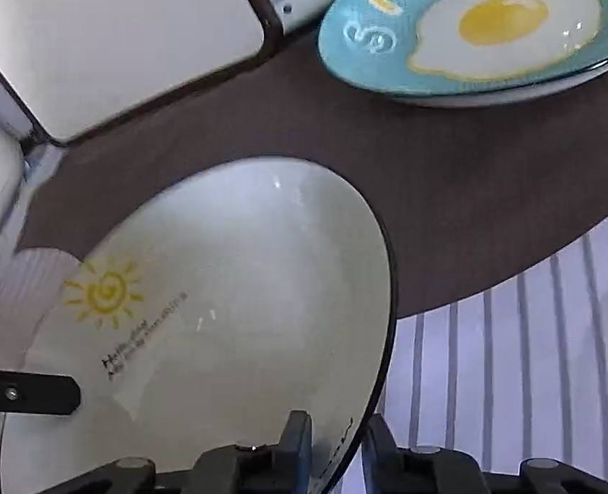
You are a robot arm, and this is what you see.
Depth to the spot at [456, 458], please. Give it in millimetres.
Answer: Approximately 89 mm
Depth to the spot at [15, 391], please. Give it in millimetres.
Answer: Approximately 186 mm
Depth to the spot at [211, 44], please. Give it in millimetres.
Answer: Approximately 370 mm
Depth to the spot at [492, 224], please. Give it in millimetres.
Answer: Approximately 197 mm
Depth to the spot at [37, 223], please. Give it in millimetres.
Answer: Approximately 417 mm
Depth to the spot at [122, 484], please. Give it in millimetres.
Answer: Approximately 80 mm
